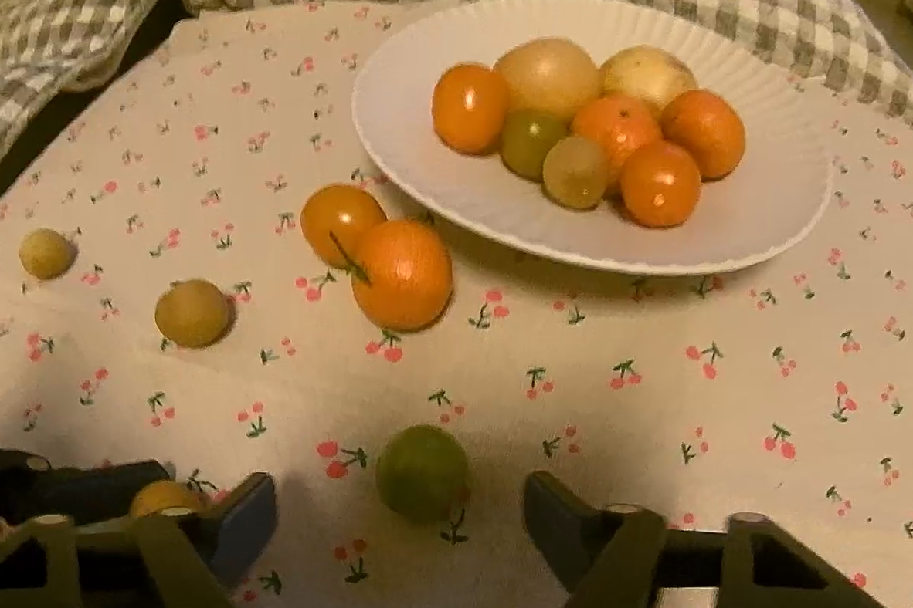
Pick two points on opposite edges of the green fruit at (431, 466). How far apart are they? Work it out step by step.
Real size ≈ 2.7 cm
Edge pixels: (397, 514), (453, 437)
Size in the image = sqrt((453 - 397)^2 + (514 - 437)^2) = 95 px
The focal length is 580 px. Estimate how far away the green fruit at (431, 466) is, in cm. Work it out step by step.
Distance from the camera = focal length * real size / size in the image = 580 * 2.7 / 95 = 16.5 cm
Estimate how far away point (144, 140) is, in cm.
30.2
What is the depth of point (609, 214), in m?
0.202
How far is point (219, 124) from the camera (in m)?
0.299
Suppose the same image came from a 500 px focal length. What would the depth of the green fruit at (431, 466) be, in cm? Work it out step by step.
Distance from the camera = focal length * real size / size in the image = 500 * 2.7 / 95 = 14.2 cm
